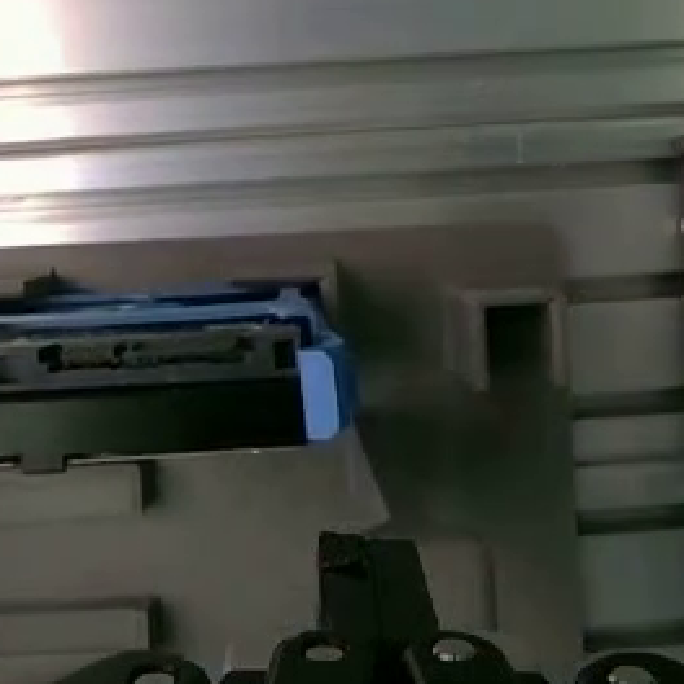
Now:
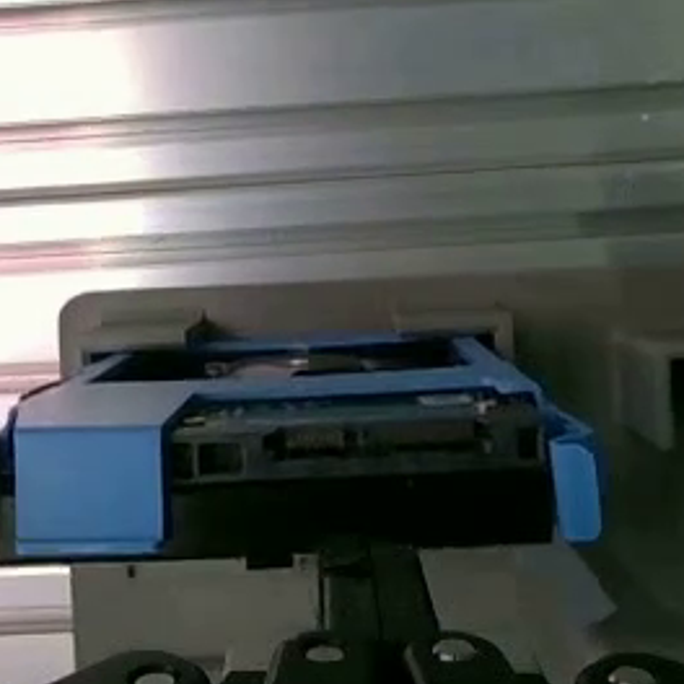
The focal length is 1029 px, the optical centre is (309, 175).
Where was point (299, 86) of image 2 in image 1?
[149, 52]
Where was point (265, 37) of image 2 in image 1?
[117, 5]
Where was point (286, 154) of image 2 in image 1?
[136, 117]
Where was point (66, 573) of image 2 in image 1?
out of view
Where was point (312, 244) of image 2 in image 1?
[160, 204]
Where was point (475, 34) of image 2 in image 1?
[318, 4]
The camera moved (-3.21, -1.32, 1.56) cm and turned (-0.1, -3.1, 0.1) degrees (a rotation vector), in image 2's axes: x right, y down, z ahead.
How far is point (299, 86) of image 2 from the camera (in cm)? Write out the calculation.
Match in image 1: (149, 52)
Lens distortion: small
With the camera's turn undone = (149, 52) rotated by (0.1, 3.1, -0.1) degrees = (205, 51)
Disparity in x = 205 - 299 = -94 px
Pixels from centre = 205 - 309 = -104 px
Depth = (focal length * move right - pixels from centre * move ahead) / disparity = (1029 * (-3.21) - (-104) * 1.56) / (-94) = (-3303.09 - (-162.24)) / (-94) = -3140.85 / (-94) = 33.4 cm
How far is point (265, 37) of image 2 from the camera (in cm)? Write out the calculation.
Match in image 1: (117, 5)
Lens distortion: small
With the camera's turn undone = (117, 5) rotated by (0.1, 3.1, -0.1) degrees = (174, 5)
Disparity in x = 174 - 265 = -91 px
Pixels from centre = 174 - 309 = -135 px
Depth = (focal length * move right - pixels from centre * move ahead) / disparity = (1029 * (-3.21) - (-135) * 1.56) / (-91) = (-3303.09 - (-210.6)) / (-91) = -3092.49 / (-91) = 34.0 cm
